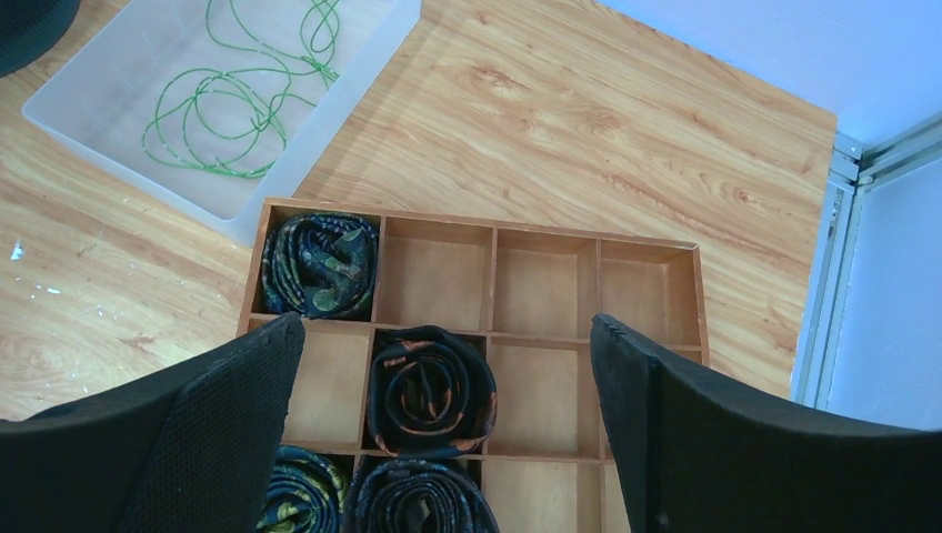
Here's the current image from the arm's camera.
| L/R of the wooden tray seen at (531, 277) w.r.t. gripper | right |
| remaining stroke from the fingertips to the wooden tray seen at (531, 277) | 17 centimetres |
